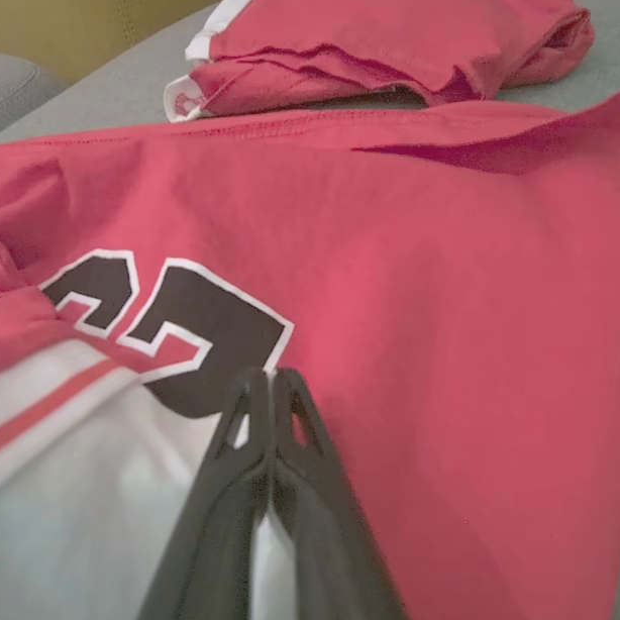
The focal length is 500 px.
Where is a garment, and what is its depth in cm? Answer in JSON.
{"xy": [449, 27], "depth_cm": 21.1}
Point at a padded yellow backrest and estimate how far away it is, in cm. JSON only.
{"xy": [59, 12], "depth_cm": 50.7}
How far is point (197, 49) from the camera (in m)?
0.24
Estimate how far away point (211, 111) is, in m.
0.23
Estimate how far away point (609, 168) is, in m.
0.17
